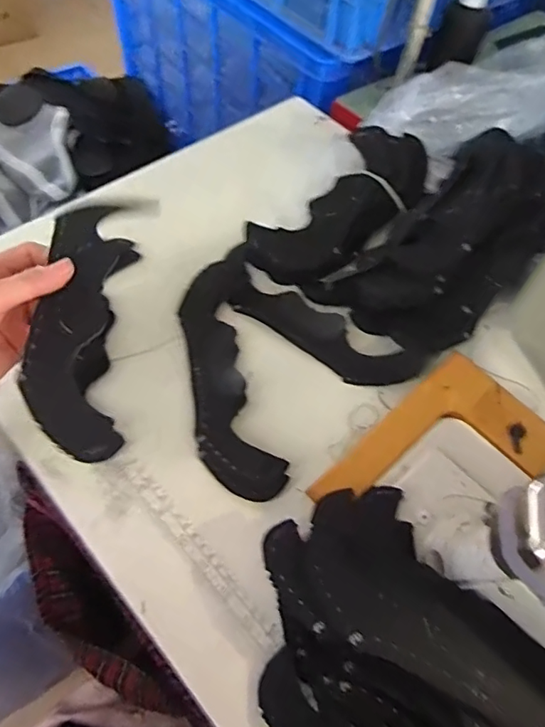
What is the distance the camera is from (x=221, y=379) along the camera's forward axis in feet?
1.51

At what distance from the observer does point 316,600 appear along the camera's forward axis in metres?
0.32

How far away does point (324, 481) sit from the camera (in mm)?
437

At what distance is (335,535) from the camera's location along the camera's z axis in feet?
1.18

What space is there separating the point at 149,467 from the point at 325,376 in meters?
0.18

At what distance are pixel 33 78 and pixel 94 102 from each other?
0.14m

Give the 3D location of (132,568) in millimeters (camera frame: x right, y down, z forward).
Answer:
(-105, 154, 394)

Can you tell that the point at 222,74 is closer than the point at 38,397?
No

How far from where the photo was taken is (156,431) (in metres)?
0.45

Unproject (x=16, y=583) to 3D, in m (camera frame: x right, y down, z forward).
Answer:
(-0.268, 0.231, 0.550)

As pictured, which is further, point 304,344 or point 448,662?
point 304,344

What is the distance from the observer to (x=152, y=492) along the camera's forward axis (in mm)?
425

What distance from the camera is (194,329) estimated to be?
1.651 ft

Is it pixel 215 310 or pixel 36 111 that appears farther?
pixel 36 111

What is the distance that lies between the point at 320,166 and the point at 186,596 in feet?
1.50

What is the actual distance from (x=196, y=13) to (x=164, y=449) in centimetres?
90.7

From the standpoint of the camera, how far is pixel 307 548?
0.34 meters

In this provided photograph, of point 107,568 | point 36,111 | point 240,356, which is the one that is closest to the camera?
point 107,568

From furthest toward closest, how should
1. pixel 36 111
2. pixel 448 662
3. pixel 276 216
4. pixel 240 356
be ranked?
pixel 36 111, pixel 276 216, pixel 240 356, pixel 448 662

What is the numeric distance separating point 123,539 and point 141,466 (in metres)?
0.06

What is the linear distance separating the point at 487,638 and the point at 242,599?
0.17 meters

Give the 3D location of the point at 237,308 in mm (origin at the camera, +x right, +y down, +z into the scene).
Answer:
(-35, -55, 526)

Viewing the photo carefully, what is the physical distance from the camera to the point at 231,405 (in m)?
0.45
